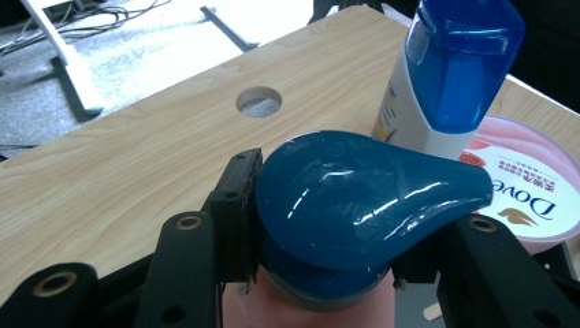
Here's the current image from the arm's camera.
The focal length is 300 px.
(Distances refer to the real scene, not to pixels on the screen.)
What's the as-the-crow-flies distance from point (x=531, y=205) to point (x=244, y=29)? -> 151.5 cm
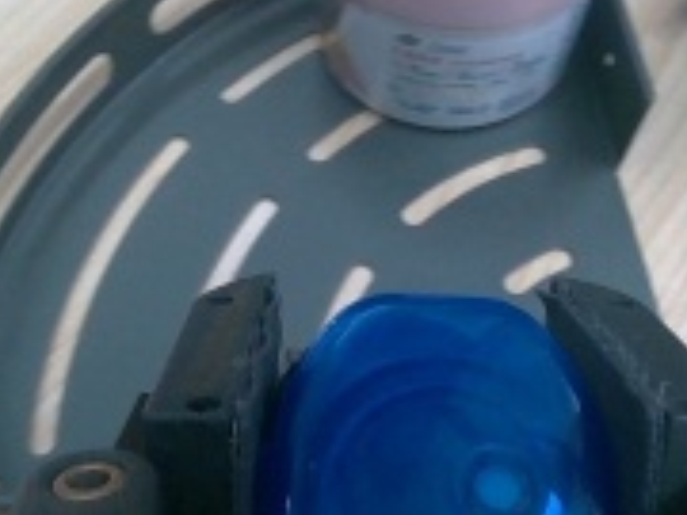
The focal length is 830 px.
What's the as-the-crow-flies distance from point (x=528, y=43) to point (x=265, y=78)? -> 9.6 cm
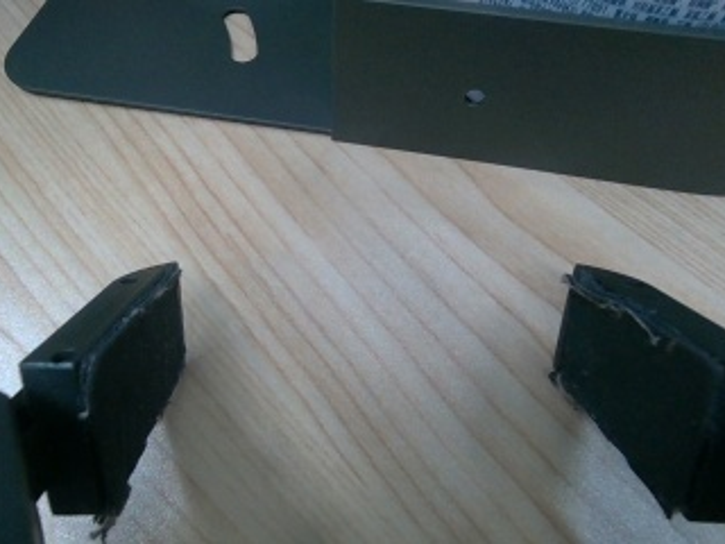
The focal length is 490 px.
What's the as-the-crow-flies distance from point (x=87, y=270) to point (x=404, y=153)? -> 8.4 cm
